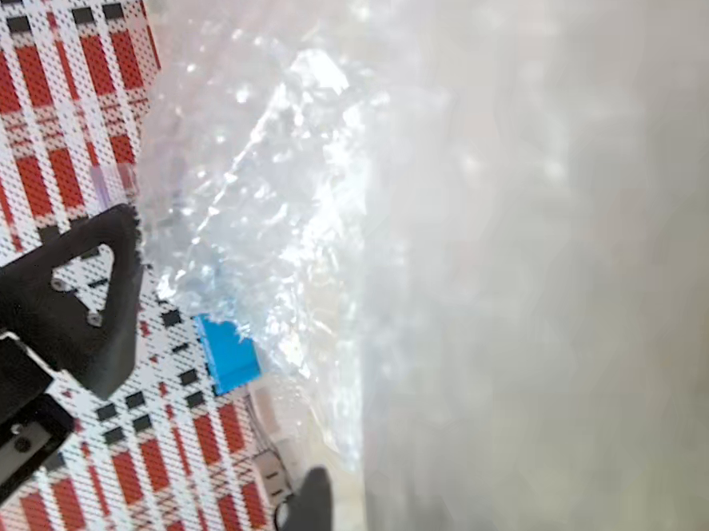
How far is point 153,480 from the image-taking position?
74.2 centimetres

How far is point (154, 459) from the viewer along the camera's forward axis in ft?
2.422

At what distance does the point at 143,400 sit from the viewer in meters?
0.721

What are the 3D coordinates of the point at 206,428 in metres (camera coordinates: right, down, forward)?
(-0.199, 0.201, 0.764)

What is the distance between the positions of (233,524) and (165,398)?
7.90 inches

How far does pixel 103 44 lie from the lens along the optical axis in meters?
0.639

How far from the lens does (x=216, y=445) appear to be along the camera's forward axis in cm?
77.3

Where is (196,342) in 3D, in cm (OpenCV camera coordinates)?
(-21.0, 9.2, 74.1)

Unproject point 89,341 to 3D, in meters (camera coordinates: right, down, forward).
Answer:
(-0.107, 0.027, 0.226)

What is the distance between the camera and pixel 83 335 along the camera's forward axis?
8.93 inches

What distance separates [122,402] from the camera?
2.329 feet

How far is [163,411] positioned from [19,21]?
477 millimetres

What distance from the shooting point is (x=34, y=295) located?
0.225m

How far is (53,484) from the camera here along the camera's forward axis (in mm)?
688

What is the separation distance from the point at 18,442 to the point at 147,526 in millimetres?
598

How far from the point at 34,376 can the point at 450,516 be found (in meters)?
0.197
